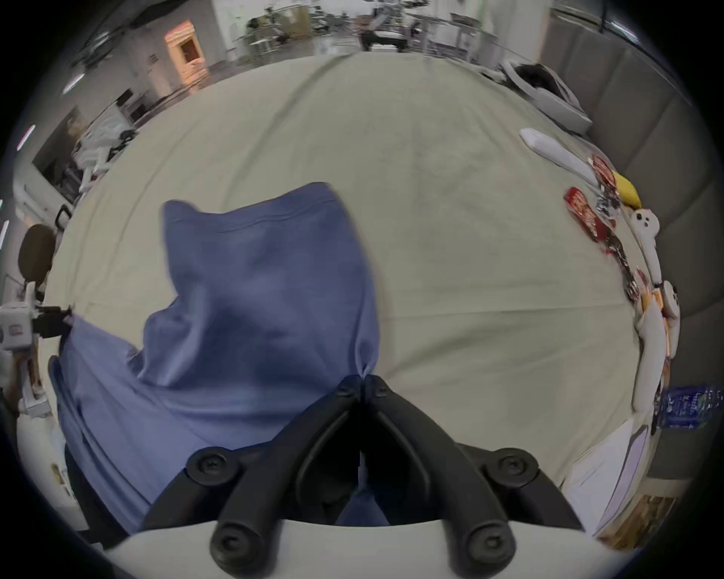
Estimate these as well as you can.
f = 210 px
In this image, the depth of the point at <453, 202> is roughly 0.14 meters.
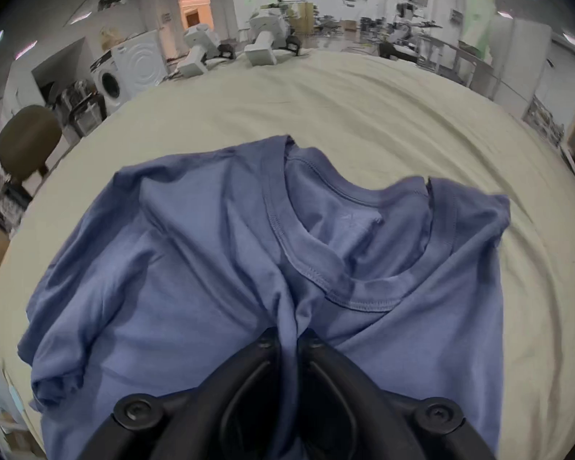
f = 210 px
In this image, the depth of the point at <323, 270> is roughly 0.11 meters.
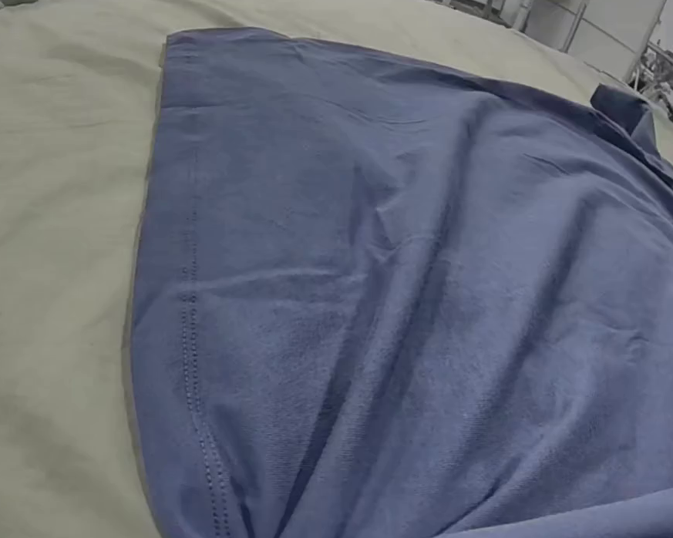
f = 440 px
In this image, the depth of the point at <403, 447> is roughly 0.14 meters.
